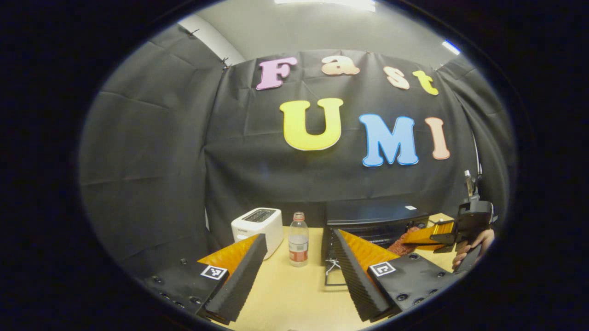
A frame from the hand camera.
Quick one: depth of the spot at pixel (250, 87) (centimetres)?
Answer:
86.8 centimetres
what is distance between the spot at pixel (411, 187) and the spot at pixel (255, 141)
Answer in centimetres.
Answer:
95.1 centimetres
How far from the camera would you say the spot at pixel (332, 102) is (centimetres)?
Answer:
74.4 centimetres
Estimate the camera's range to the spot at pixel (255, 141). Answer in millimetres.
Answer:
791 millimetres
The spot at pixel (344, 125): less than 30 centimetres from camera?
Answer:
no
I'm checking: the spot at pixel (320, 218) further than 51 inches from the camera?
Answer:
no
